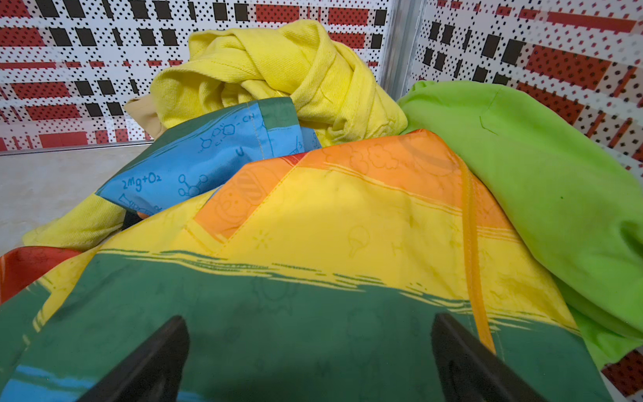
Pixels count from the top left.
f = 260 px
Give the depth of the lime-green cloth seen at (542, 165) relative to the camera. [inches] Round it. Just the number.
7
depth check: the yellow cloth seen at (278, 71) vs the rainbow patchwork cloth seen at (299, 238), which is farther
yellow cloth
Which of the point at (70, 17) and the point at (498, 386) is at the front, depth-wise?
point at (498, 386)
